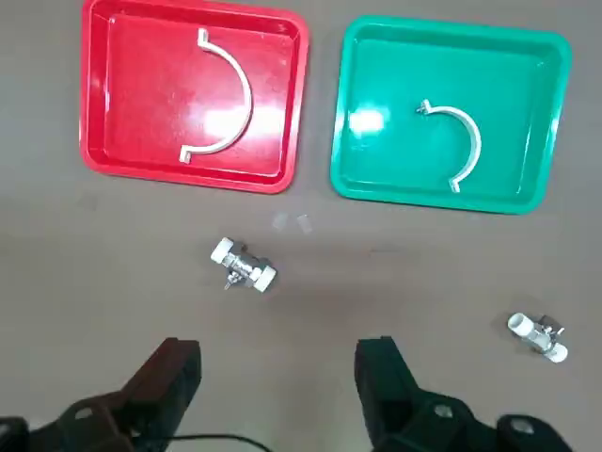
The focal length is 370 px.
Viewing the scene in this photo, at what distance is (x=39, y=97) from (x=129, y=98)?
0.144 meters

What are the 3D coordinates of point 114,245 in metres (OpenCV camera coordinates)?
(-0.316, 0.026, 0.604)

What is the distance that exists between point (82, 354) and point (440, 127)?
717 mm

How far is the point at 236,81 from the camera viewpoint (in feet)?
1.830

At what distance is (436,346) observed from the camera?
0.624 m

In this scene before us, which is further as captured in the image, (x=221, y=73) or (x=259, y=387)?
(x=259, y=387)

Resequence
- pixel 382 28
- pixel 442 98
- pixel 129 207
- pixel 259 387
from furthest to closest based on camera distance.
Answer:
pixel 259 387 → pixel 129 207 → pixel 442 98 → pixel 382 28

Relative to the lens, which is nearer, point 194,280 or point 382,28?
point 382,28

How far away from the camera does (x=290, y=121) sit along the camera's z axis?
548 millimetres

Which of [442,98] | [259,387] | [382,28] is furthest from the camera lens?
[259,387]

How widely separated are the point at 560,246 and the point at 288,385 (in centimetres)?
51.5

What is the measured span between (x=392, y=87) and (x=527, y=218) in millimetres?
304

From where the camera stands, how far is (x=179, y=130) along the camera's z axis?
0.571m

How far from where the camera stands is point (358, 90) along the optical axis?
1.829 ft

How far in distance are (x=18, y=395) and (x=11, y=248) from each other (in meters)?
0.273

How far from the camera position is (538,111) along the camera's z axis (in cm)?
55.1

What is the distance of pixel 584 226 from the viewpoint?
58.6 centimetres

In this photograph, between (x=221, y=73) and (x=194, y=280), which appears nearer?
(x=221, y=73)

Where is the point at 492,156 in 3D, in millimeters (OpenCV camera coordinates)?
(297, -115, 571)

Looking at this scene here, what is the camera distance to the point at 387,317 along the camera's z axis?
61.8cm

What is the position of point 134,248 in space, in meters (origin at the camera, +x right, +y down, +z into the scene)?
(-0.281, 0.030, 0.604)

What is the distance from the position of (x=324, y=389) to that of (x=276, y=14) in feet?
1.995

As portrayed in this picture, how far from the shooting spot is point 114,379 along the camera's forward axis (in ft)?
2.115
